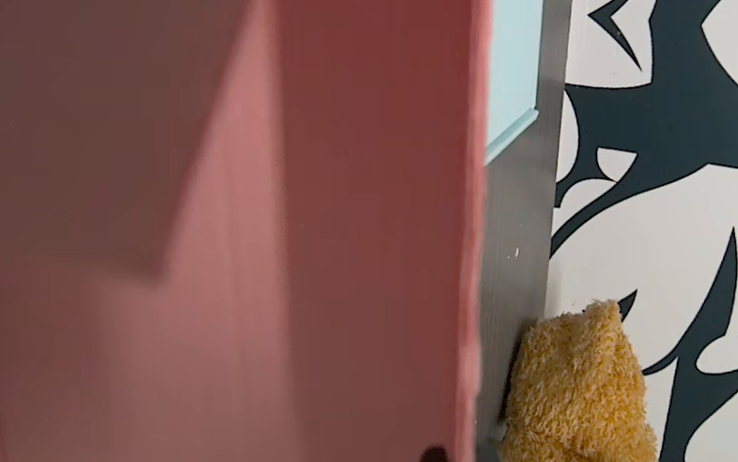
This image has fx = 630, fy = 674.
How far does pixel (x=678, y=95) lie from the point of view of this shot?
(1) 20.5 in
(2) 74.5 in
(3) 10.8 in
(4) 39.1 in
1
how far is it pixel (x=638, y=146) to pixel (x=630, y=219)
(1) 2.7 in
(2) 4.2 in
1
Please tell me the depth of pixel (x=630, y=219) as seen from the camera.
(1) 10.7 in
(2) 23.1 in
2
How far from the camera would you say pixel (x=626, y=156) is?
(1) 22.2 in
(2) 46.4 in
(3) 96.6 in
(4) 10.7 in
1
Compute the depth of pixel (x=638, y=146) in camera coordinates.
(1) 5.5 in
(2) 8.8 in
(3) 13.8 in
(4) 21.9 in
4
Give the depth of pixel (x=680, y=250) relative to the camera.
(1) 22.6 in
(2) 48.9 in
1
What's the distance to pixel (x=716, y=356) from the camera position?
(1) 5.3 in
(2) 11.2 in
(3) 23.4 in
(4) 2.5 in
3
